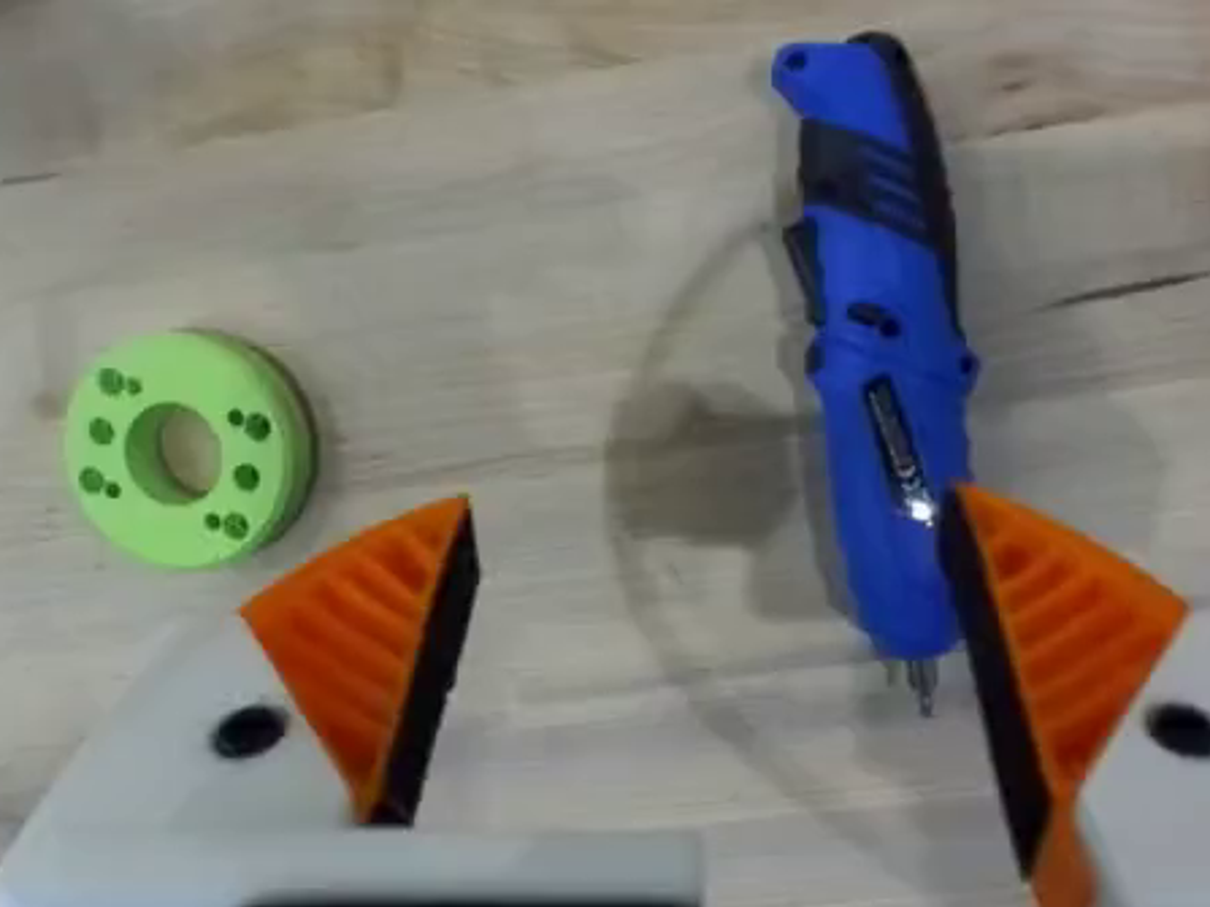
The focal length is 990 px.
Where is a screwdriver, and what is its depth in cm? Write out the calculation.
Pixel: (878, 258)
Opposite edges: (813, 385), (977, 361)
Span in the image = √((977 - 813)² + (385 - 361)²) = 166 px
True span ≈ 5.5 cm
Depth = focal length × true span / span in the image = 990 × 5.5 / 166 = 32.8 cm
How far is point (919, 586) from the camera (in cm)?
32.4
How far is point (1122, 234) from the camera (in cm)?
34.4
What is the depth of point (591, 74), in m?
0.35
